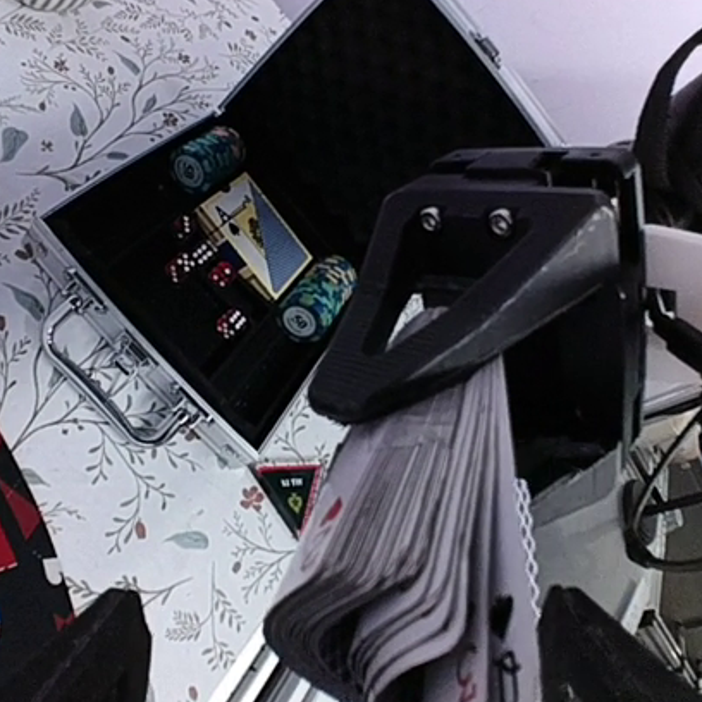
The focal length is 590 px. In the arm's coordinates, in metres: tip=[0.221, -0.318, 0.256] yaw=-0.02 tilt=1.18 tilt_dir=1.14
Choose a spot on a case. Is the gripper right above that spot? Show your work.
Case: pixel (382, 81)
Spot straight below the gripper: (342, 621)
Error right in the image ≈ 0.112 m
Error up in the image ≈ 0.350 m
Image right, in the arm's axes = (cos(yaw), sin(yaw)) = (cos(-0.02), sin(-0.02)) = (1.000, -0.020)
Image up, in the arm's axes = (-sin(yaw), cos(yaw)) = (0.020, 1.000)
Move = error right · image right + error up · image up = 0.112 · (1.000, -0.020) + 0.350 · (0.020, 1.000) = (0.119, 0.348) m
Goal = tip + move = (0.221, -0.318) + (0.119, 0.348) = (0.340, 0.030) m
Distance to move = √(0.119² + 0.348²) = 0.368 m
Lined up (within 0.02 m)? 0.368 ≥ 0.02, so no
